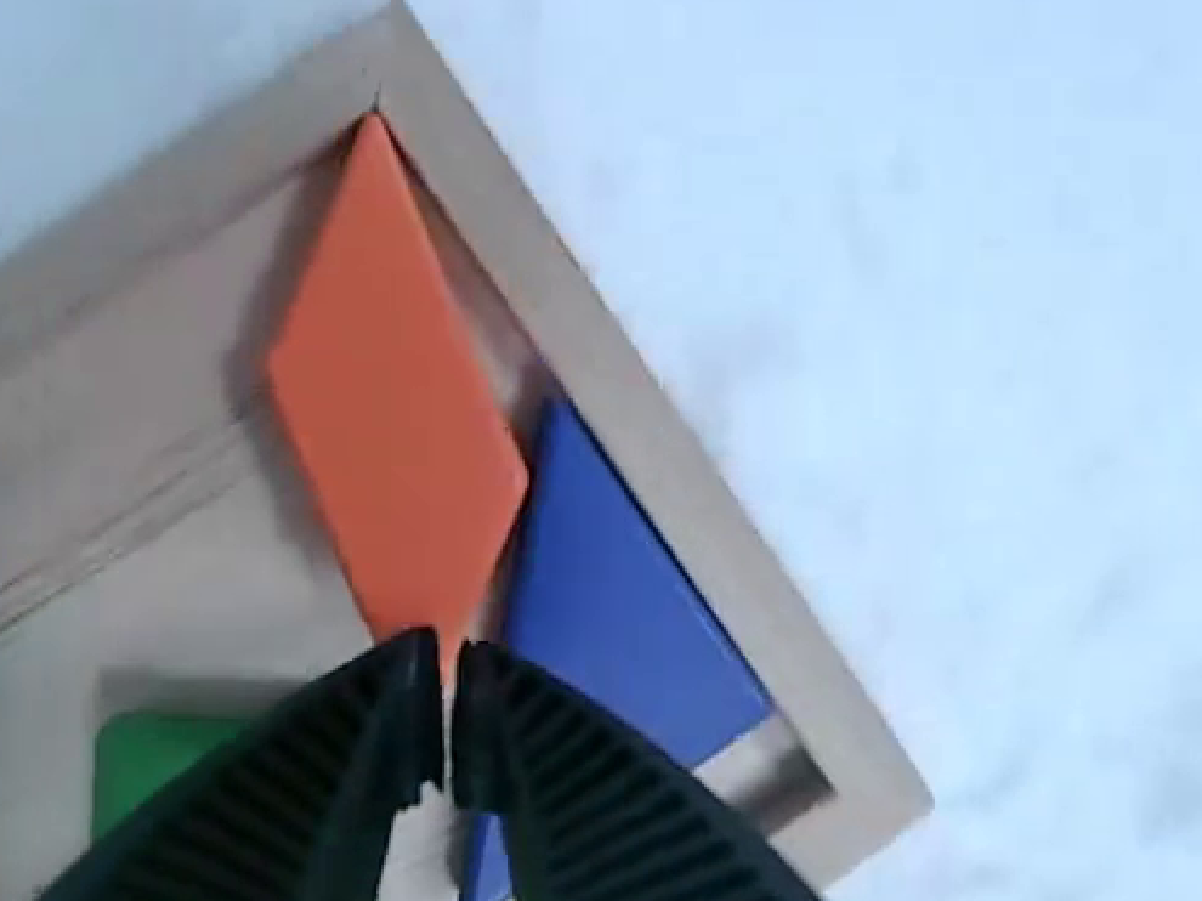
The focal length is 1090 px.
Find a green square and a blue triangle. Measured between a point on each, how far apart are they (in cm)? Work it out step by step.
Green square: pixel (146, 749), depth ≈ 13.8 cm
Blue triangle: pixel (605, 613), depth ≈ 14.0 cm
Gap across the image ≈ 6.0 cm
Depth gap = 14.0 - 13.8 = 0.2 cm
Distance = √(gap across the image² + depth gap²) = √(6.0² + 0.2²) = 6.0 cm
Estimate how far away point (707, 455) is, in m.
0.137
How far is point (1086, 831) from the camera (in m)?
0.146
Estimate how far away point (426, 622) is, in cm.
13.8
